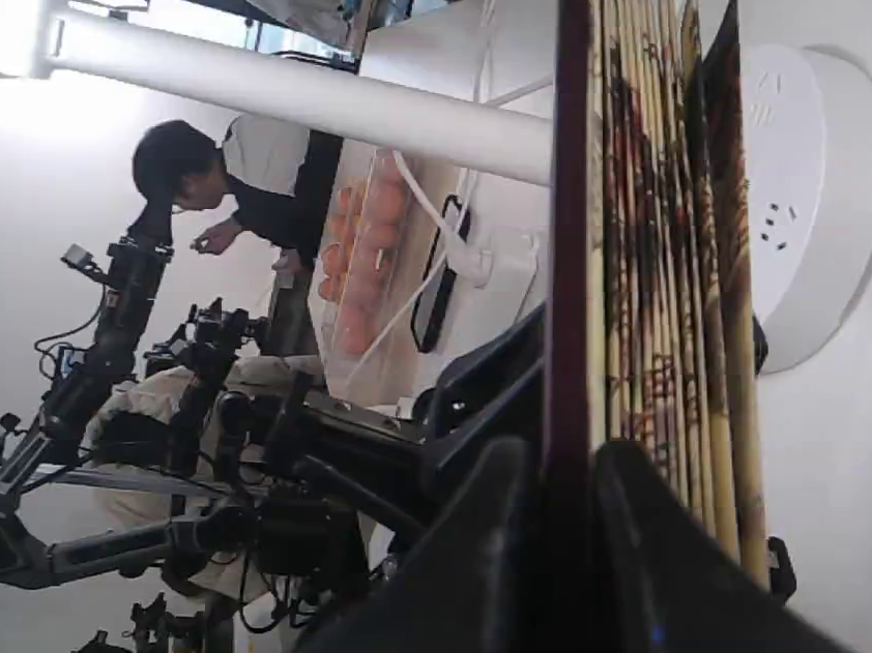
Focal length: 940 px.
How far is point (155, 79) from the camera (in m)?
0.33
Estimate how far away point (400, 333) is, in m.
1.22
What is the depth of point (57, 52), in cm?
30.5
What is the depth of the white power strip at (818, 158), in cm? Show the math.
Real size ≈ 11.8 cm
Endpoints: (813, 52), (829, 338)
Apparent size = √((829 − 813)² + (338 − 52)²) = 286 px
Depth = focal length × real size ÷ apparent size = 940 × 11.8 ÷ 286 = 38.8 cm
